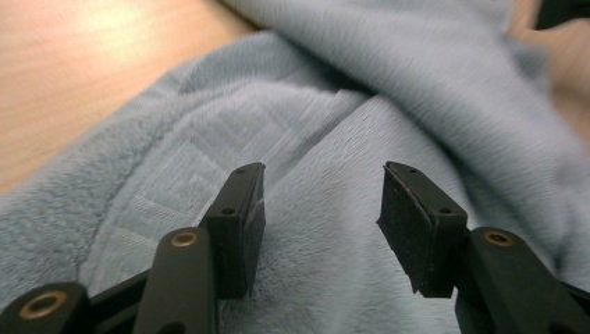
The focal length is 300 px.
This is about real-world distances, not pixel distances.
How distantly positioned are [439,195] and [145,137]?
12.0cm

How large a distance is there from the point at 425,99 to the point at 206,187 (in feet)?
0.47

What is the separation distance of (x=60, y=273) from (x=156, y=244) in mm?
28

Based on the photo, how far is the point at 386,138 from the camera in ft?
0.59

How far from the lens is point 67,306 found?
0.05 m

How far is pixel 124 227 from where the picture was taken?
106mm

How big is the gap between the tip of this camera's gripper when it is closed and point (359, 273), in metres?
0.04

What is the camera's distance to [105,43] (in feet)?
0.59

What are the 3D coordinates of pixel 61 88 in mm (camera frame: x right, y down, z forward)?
(-122, -41, 157)

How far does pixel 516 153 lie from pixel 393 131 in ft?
0.24

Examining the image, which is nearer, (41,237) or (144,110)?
(41,237)

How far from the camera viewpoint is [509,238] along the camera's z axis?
0.07 metres

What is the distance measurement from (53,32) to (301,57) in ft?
0.49

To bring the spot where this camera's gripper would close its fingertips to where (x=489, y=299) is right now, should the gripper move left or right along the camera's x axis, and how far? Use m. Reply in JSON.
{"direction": "right", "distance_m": 0.027}

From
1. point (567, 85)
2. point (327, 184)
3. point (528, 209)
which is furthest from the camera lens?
point (567, 85)

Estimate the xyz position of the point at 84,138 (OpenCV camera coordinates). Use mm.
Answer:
(-86, -12, 122)

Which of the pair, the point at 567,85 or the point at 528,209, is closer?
the point at 528,209

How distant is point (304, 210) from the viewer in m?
0.14

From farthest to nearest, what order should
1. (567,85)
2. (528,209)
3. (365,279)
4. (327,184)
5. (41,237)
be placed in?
1. (567,85)
2. (528,209)
3. (327,184)
4. (365,279)
5. (41,237)

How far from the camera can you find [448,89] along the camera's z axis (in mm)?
189

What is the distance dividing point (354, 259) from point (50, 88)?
17.3 centimetres

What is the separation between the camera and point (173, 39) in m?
0.20

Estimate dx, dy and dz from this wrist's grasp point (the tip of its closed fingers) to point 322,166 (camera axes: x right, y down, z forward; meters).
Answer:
(0.004, -0.008, 0.043)

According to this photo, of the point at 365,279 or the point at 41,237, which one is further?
the point at 365,279

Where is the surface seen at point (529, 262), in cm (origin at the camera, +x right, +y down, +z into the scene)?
(4.7, 1.9, 6.0)

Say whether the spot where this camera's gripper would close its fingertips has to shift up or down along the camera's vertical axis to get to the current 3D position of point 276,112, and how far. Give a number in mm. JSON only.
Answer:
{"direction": "up", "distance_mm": 39}

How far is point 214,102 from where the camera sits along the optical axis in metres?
0.17
